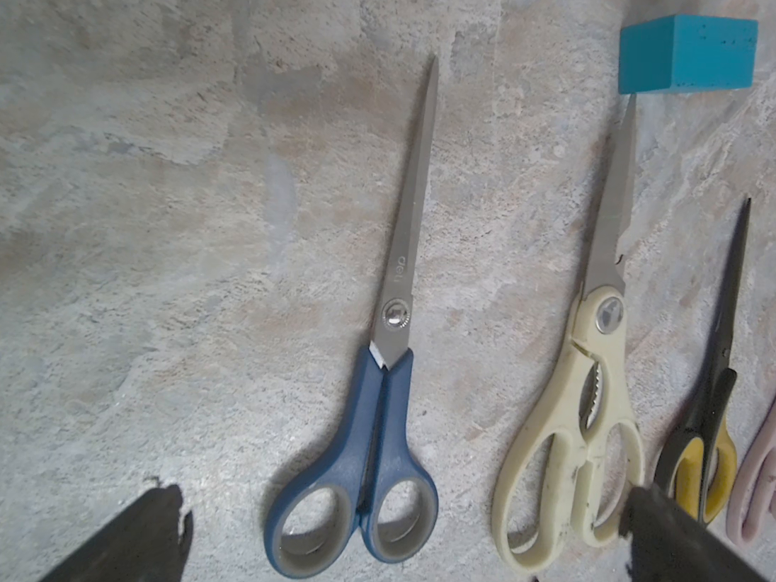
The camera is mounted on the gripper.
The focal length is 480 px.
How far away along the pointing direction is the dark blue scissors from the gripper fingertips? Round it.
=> 6 cm
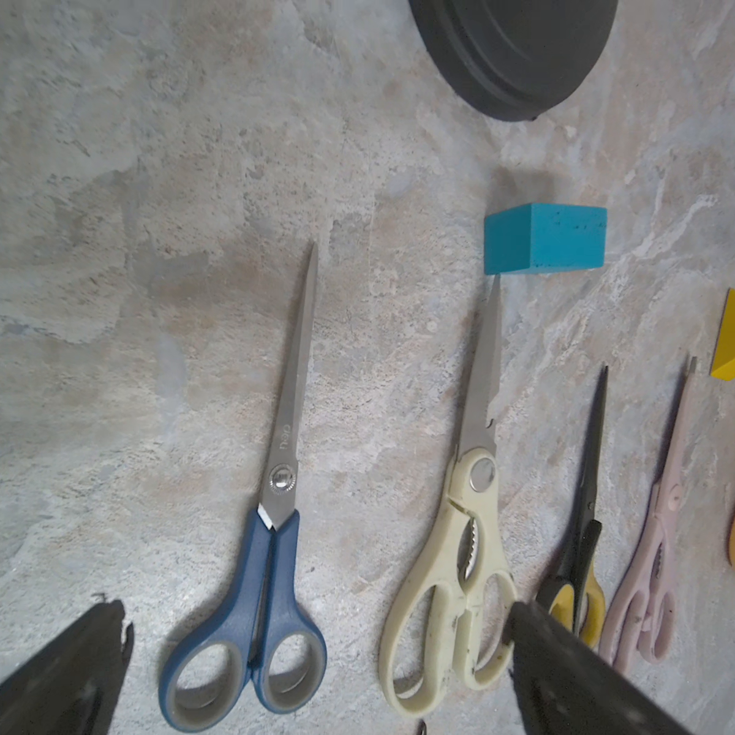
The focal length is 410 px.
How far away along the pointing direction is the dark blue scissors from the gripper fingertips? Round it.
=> 4 cm
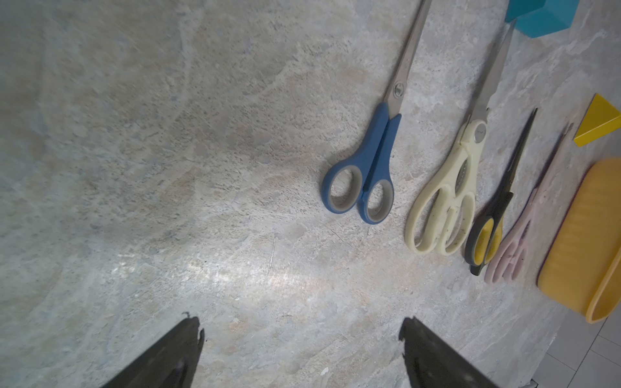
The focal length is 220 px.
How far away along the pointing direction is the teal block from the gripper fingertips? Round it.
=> 15 cm
